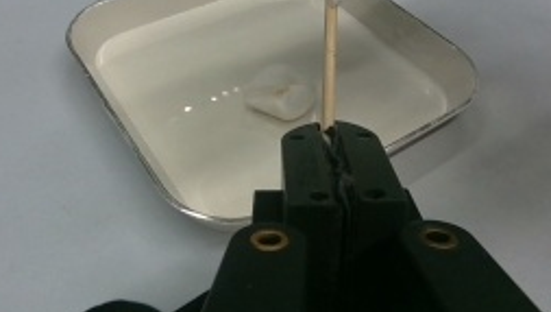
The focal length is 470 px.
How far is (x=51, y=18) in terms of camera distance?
25.8cm

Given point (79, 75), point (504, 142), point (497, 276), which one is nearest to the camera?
point (497, 276)

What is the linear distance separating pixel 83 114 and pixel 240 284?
17.4 cm

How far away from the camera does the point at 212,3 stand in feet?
0.872

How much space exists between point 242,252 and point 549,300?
14.2 cm

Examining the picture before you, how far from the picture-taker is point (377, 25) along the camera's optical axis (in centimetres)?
24.9

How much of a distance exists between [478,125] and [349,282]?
6.31 inches

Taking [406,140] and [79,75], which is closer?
[406,140]

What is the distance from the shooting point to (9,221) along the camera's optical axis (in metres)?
0.178

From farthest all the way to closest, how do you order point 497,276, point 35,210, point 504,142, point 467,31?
point 467,31 > point 504,142 > point 35,210 > point 497,276

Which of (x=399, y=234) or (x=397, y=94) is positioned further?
(x=397, y=94)

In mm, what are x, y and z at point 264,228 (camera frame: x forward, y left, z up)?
(76, 2, -12)

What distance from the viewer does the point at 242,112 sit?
0.213 m

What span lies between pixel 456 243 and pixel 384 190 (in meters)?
0.014

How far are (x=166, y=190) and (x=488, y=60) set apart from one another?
0.181m

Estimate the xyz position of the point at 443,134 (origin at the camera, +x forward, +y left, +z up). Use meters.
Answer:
(0.211, -0.075, 0.010)

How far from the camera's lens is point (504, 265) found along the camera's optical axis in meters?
0.171

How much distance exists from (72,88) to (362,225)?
18.7cm

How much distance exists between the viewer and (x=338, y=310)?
84 millimetres

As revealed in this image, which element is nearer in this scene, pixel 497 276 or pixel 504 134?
pixel 497 276

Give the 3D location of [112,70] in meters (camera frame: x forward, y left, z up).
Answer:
(0.229, 0.079, 0.041)

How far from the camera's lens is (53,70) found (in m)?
0.231

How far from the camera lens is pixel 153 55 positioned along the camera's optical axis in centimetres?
23.7
